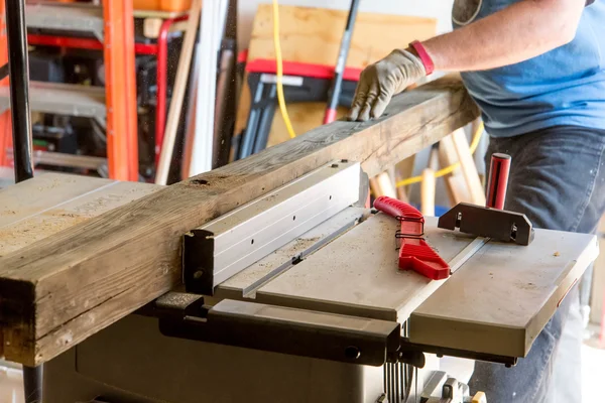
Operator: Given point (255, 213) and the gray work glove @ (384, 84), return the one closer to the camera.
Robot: That would be point (255, 213).
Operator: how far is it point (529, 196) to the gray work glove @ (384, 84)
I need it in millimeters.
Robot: It's about 432 mm.
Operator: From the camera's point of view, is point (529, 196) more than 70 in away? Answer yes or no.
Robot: Yes
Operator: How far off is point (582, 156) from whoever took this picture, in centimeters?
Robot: Maybe 325.5 cm.
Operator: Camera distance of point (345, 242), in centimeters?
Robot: Depth: 253.5 cm.
